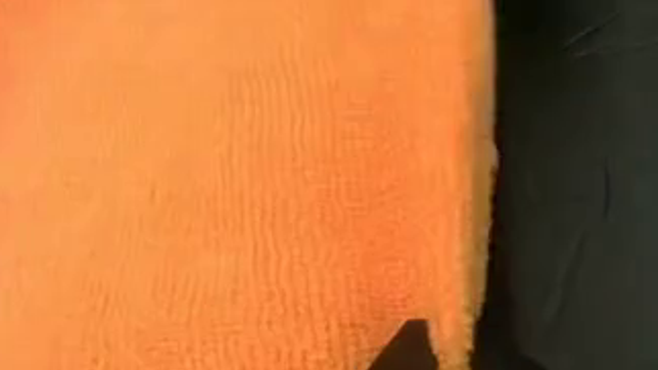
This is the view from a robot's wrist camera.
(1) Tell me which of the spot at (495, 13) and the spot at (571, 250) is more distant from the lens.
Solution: spot at (495, 13)
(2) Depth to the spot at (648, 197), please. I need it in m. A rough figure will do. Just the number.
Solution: 0.10
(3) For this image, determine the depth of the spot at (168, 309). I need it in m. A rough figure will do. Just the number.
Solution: 0.13
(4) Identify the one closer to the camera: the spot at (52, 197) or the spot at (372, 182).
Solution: spot at (372, 182)
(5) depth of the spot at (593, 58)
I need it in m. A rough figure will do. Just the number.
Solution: 0.12
